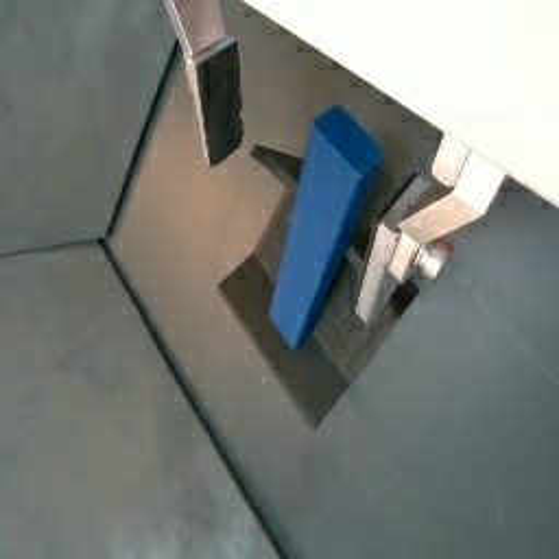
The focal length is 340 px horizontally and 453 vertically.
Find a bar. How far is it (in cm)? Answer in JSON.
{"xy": [324, 228], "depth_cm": 18.4}
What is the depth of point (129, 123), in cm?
36.3
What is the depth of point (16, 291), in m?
0.403
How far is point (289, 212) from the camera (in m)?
0.286
